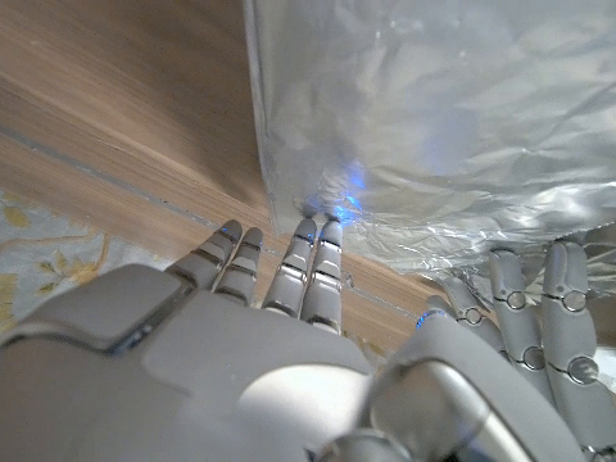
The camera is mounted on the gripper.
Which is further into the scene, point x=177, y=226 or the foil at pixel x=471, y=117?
The farther one is point x=177, y=226.
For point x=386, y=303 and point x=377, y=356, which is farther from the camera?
That would be point x=377, y=356.
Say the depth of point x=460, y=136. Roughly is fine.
11 cm.
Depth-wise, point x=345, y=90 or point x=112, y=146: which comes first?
Point x=345, y=90 sits closer.
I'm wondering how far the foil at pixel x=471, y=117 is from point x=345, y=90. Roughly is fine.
About 4 cm apart.
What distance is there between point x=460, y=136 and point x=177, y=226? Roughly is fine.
It's about 29 cm.
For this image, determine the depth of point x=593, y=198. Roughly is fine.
Around 12 cm.
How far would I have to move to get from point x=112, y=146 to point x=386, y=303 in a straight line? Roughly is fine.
30 cm or so.
